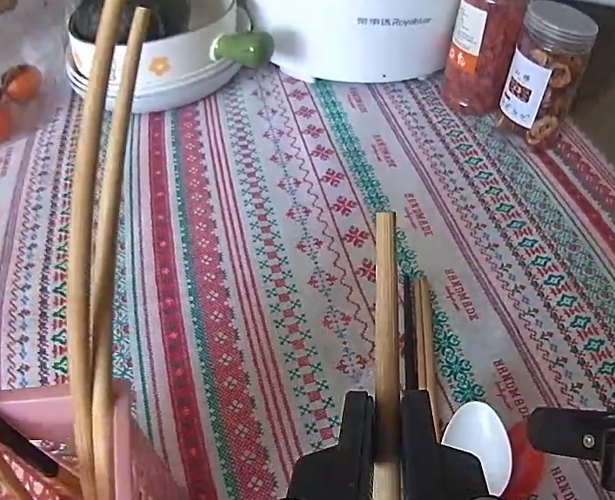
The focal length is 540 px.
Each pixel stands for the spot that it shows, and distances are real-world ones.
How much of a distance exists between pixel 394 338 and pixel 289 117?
1.097 ft

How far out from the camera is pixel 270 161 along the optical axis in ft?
1.32

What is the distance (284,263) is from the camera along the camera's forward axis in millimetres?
336

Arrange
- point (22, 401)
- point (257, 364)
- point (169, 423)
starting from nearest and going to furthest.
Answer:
point (22, 401), point (169, 423), point (257, 364)

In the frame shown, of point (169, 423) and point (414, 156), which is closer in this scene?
point (169, 423)

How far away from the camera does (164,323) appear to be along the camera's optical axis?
0.998 feet

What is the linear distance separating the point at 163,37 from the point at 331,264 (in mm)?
236

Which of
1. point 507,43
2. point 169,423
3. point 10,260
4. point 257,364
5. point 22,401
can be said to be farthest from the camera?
point 507,43

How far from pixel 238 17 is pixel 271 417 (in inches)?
13.79

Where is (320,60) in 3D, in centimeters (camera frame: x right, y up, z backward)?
(0.8, 16.5, -44.6)

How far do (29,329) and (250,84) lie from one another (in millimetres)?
289

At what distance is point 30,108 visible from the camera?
0.45 metres

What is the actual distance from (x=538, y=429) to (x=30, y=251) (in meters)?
0.33

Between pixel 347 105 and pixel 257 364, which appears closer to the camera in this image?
pixel 257 364

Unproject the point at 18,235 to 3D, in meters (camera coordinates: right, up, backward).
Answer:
(-0.211, 0.012, -0.347)

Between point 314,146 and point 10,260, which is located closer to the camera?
point 10,260

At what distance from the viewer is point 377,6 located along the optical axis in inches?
15.62

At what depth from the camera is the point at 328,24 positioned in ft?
1.36

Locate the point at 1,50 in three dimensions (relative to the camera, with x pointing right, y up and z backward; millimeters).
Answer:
(-278, 176, -395)

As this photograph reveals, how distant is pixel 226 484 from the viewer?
242 mm

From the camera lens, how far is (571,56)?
353 millimetres

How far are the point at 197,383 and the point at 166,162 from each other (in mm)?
188

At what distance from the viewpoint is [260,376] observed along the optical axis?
0.928 feet
